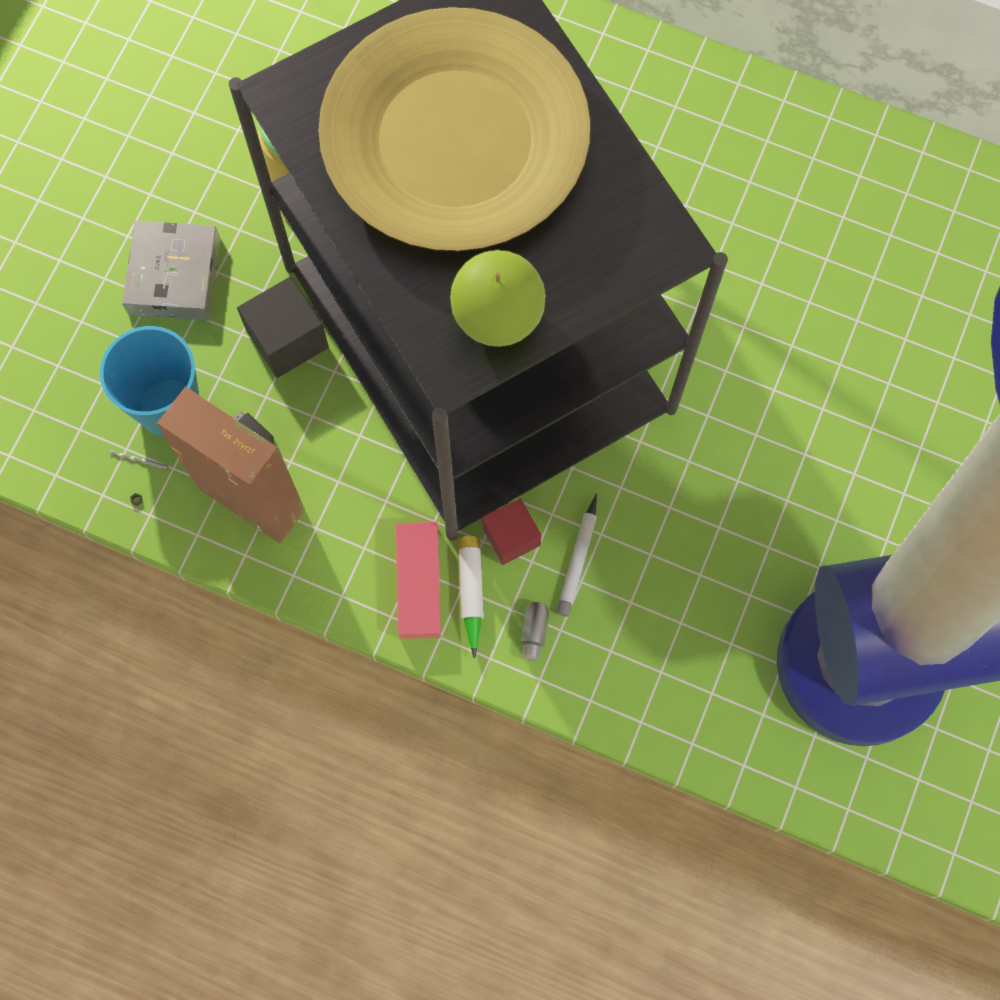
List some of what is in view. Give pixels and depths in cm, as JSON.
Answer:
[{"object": "block", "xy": [511, 531], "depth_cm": 133.2}]

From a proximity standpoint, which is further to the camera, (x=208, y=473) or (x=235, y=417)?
(x=235, y=417)

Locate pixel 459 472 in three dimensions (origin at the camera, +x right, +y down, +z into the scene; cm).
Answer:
(-3.2, -2.1, 121.6)

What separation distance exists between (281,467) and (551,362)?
0.757ft

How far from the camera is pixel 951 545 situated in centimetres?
93.0

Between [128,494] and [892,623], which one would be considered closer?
[892,623]

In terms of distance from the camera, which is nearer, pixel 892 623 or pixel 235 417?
pixel 892 623

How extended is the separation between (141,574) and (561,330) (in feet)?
3.568

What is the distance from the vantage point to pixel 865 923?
6.234ft

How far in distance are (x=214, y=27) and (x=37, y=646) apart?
0.865 metres

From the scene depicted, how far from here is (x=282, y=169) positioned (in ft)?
4.386

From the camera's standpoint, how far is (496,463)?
4.536ft

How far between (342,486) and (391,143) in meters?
0.366

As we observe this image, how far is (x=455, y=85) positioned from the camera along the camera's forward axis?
3.705 feet

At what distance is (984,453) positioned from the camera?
2.800 feet

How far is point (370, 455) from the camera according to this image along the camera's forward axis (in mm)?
1390

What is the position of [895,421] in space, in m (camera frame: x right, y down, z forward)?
(0.356, -0.071, 1.401)

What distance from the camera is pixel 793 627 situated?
131.2 cm
